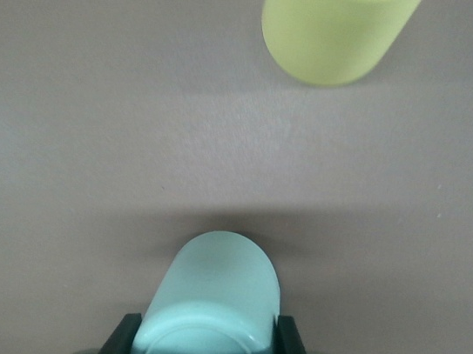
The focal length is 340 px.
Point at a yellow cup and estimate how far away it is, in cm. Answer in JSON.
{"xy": [327, 43], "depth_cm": 15.2}
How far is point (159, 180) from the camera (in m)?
0.208
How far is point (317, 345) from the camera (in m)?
0.211
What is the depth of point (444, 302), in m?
0.202
